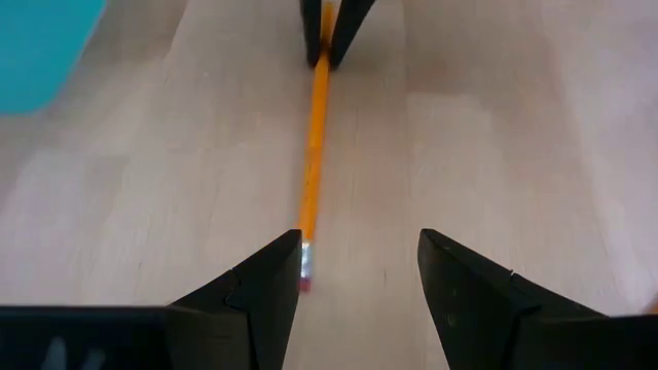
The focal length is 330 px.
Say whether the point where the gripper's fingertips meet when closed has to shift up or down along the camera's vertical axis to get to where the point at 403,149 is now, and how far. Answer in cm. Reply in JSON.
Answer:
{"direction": "up", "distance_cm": 3.9}

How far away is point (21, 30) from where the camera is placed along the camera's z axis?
149 mm

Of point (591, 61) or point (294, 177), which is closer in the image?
point (294, 177)

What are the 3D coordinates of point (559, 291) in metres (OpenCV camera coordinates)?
(0.100, 0.045, 0.145)

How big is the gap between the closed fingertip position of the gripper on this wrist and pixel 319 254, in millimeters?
41

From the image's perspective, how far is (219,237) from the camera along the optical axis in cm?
14.7

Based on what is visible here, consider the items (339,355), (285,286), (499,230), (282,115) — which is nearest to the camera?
(285,286)

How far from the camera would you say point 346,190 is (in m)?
0.161

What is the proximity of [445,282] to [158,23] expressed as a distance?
0.719ft

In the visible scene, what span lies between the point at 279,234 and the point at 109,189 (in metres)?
0.083

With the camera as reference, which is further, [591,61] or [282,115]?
[591,61]

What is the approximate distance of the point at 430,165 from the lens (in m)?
0.169

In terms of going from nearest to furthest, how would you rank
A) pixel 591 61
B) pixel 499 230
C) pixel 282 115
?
pixel 499 230 < pixel 282 115 < pixel 591 61

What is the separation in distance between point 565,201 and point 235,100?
0.178 meters

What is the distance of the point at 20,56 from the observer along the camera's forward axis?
14.9cm

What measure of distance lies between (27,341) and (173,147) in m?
0.143

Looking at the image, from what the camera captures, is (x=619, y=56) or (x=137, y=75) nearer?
(x=137, y=75)

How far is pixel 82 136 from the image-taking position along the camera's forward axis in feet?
0.544

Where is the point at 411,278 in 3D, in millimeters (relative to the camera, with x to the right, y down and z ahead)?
(35, 39, 144)

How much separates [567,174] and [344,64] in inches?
5.28

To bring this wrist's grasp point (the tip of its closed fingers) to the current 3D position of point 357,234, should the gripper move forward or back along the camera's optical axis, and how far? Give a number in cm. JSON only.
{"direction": "forward", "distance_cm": 4.2}

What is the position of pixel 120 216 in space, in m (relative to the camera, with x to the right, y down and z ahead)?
(-0.095, 0.012, 0.148)

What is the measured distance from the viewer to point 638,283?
0.488ft

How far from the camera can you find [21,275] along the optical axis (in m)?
0.135

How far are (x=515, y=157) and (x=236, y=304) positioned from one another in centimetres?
16.5

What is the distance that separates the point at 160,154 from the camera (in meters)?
0.163

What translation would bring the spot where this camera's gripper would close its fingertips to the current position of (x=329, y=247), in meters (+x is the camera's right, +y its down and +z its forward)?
(-0.011, 0.007, 0.039)
